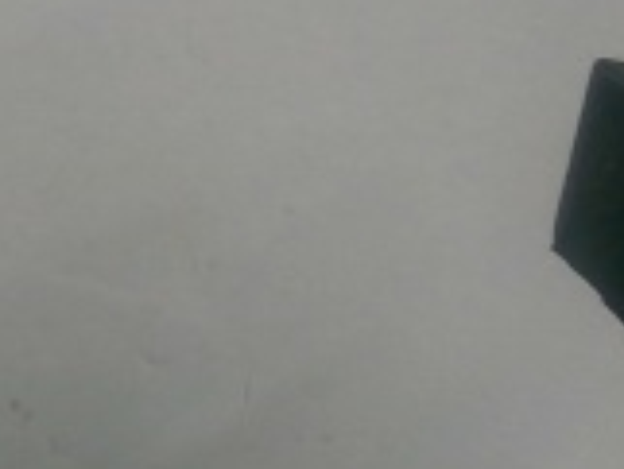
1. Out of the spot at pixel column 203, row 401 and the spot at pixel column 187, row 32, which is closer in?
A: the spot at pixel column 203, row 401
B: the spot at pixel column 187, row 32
A
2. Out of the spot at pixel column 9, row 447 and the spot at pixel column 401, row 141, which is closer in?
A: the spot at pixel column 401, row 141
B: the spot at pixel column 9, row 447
B
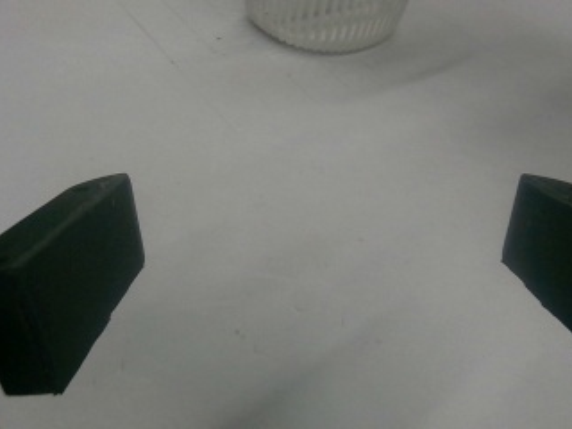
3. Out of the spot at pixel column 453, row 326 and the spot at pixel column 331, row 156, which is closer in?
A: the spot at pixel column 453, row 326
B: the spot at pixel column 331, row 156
A
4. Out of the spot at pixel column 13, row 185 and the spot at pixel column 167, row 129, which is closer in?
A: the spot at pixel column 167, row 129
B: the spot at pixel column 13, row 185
B
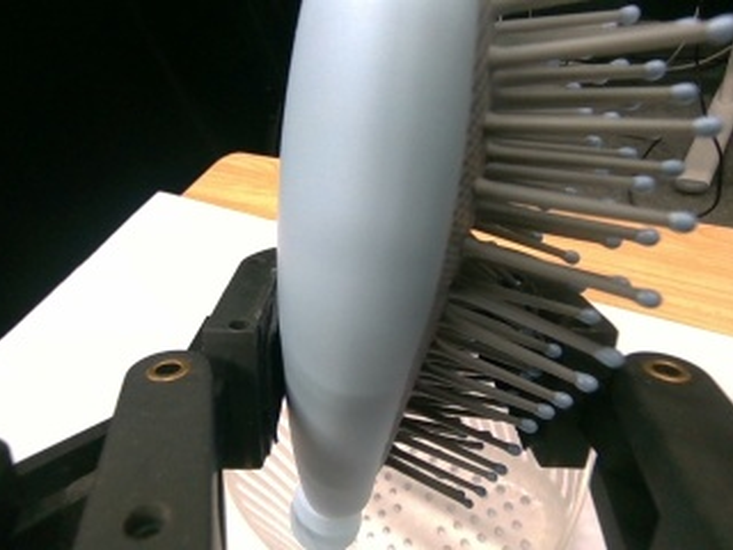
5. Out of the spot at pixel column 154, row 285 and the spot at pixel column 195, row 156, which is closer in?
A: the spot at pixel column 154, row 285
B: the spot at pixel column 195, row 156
A
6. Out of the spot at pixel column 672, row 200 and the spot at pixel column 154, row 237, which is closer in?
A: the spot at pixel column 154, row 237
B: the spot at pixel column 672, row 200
A
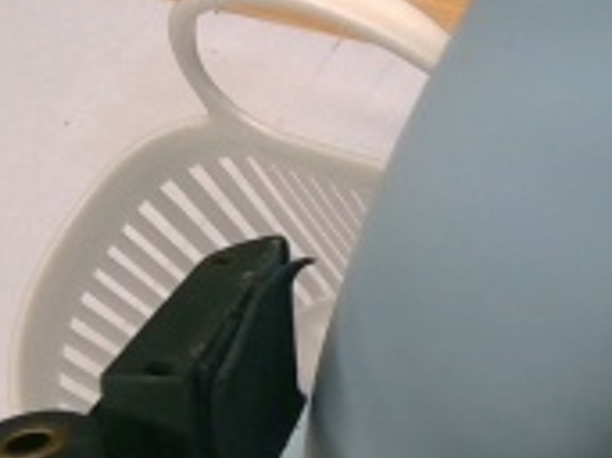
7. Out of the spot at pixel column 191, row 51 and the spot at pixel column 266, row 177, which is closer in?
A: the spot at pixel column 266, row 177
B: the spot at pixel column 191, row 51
B
